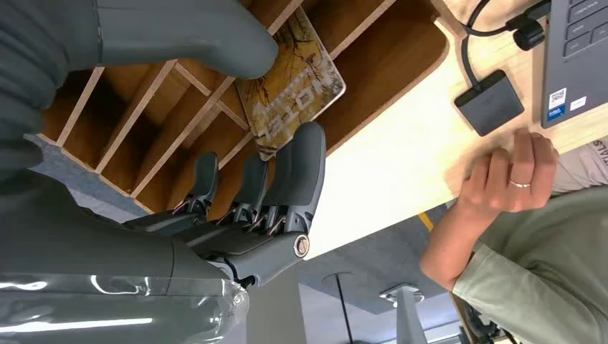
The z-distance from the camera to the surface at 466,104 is thirty-nine centimetres.
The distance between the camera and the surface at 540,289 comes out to fifty centimetres.
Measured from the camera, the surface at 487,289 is fifty-one centimetres away.
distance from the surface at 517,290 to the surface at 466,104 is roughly thirty-two centimetres
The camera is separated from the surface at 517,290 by fifty centimetres.
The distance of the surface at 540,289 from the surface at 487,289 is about eight centimetres.
